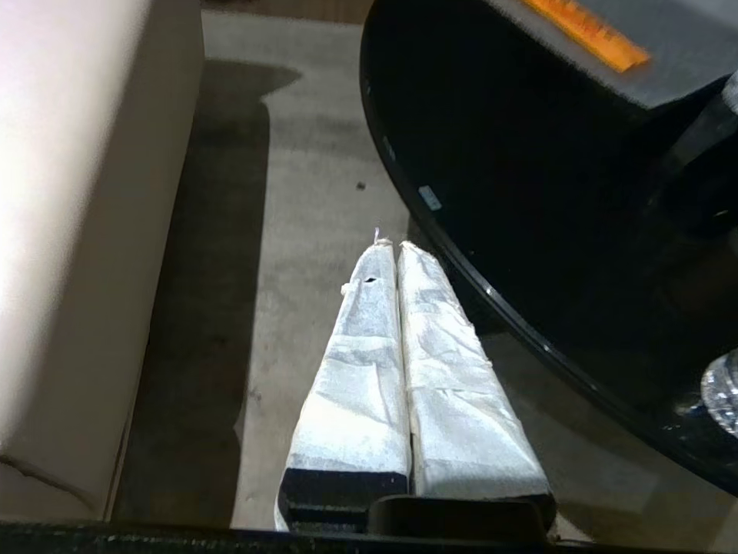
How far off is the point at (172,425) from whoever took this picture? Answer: 70.2 cm or so.
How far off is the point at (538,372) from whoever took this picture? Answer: 84.1 cm or so.
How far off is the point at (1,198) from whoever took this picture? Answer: 36.4 cm or so.
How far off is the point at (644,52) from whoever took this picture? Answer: 60.4 cm or so.
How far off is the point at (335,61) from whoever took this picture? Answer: 123.0 cm or so.
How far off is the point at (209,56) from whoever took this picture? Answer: 117.0 cm or so.
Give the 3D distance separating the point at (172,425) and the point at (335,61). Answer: About 93.6 cm.
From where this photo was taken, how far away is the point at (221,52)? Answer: 118.7 cm from the camera.
